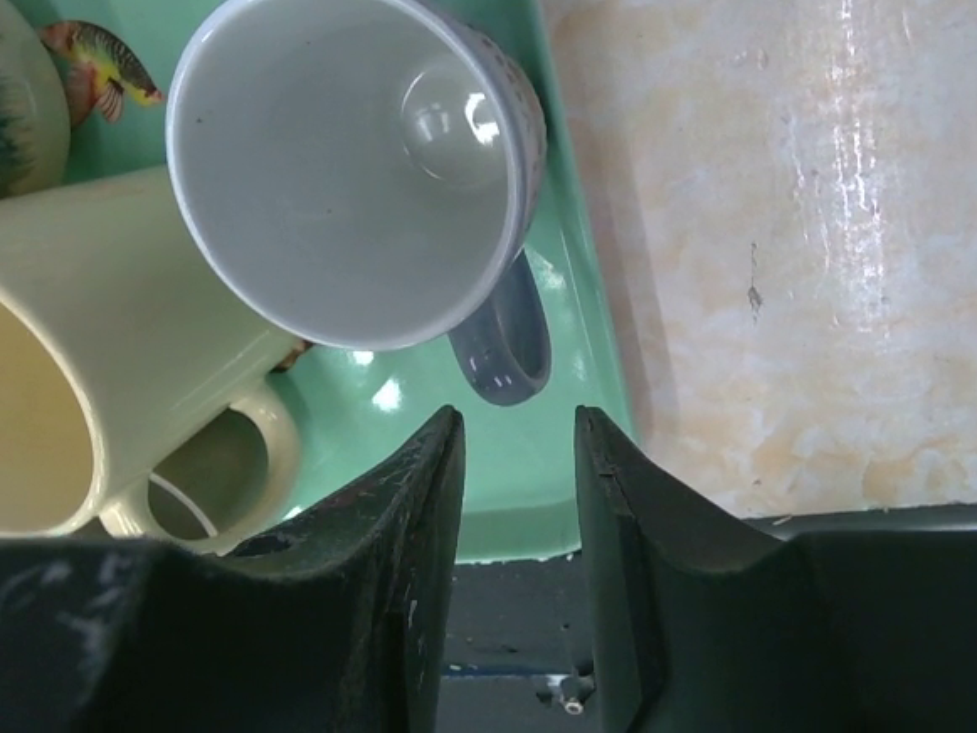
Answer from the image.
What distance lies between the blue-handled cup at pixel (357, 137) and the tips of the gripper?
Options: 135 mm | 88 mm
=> 88 mm
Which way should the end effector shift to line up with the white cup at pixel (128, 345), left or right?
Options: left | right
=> left
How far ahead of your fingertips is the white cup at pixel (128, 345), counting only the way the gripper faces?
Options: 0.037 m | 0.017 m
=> 0.017 m
